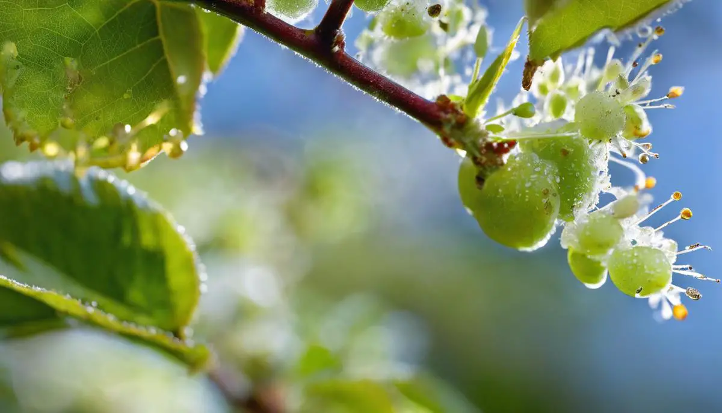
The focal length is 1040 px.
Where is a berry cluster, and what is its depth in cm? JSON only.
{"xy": [580, 177], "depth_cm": 11.1}
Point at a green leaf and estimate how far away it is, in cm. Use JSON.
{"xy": [490, 76], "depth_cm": 10.9}
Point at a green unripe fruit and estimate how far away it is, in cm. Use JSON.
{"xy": [519, 203], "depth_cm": 10.9}
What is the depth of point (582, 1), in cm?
10.8
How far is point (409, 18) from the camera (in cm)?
11.7
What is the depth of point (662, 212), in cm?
12.2
